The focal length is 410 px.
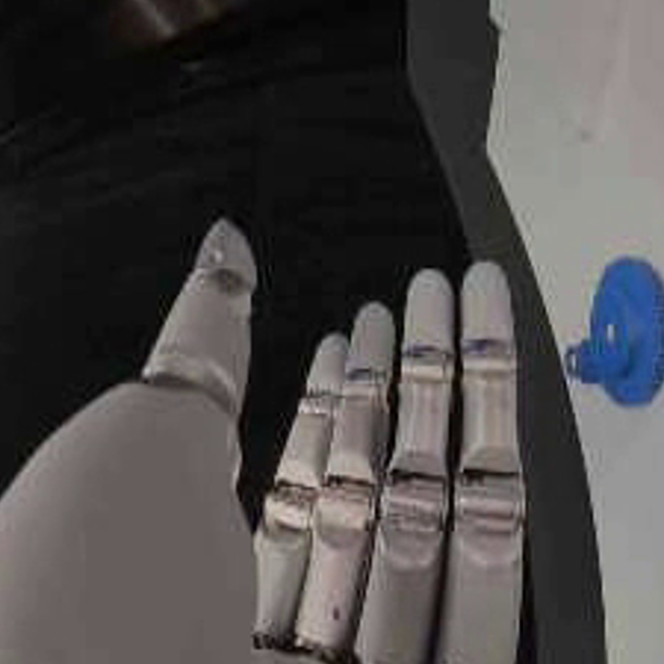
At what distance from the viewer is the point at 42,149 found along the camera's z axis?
1.308m

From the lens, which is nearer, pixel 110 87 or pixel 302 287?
pixel 302 287

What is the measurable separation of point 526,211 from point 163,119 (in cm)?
130.8

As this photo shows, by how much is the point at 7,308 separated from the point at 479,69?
1.281 metres

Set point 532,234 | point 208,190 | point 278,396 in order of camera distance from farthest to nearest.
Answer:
point 208,190 > point 278,396 > point 532,234

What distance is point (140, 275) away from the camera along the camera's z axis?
0.942 metres

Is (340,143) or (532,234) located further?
(340,143)

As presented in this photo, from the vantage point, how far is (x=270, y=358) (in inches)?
31.24

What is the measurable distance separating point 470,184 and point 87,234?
1.069 metres

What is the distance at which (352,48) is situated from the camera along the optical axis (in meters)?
1.203

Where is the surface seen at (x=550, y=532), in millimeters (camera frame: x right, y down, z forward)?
(191, 121, 303)

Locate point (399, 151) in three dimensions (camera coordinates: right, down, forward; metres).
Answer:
(0.191, -0.378, 1.055)

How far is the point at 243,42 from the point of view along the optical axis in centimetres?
117.7

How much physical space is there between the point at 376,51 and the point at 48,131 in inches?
48.50

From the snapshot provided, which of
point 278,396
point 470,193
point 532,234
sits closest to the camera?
point 532,234

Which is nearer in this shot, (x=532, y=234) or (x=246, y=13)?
(x=532, y=234)

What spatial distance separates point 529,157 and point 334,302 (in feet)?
1.831

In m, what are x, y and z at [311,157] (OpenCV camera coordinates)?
(-0.042, -0.375, 1.071)

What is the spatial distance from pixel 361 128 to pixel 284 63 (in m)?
0.342

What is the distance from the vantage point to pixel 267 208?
3.265 feet

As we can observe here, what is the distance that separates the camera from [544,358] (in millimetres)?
327

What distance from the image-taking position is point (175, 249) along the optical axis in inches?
38.10

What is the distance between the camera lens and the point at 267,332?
824mm
